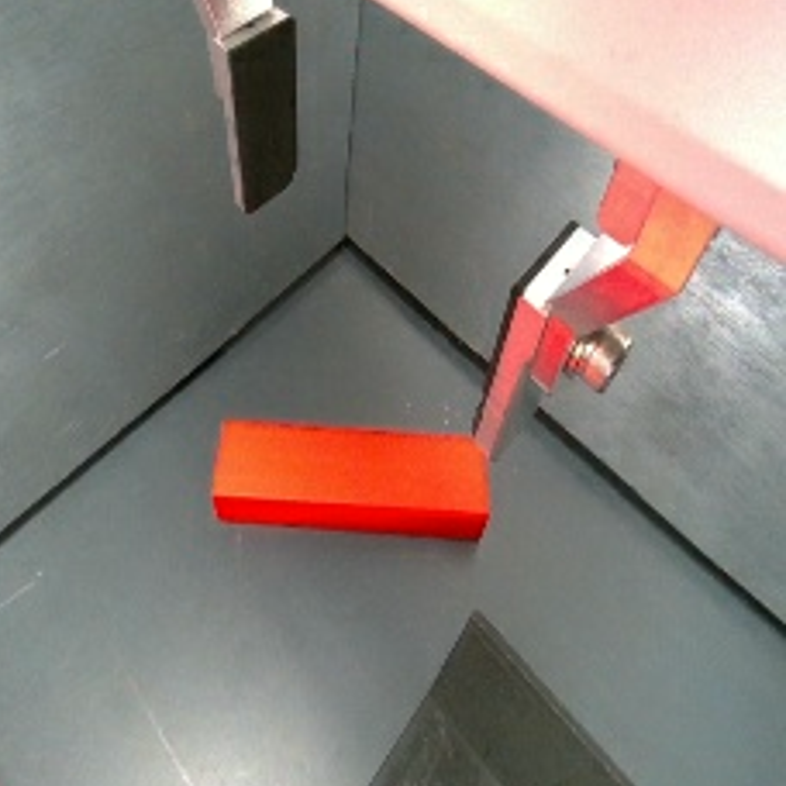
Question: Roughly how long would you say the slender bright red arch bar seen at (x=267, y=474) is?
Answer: Approx. 149mm

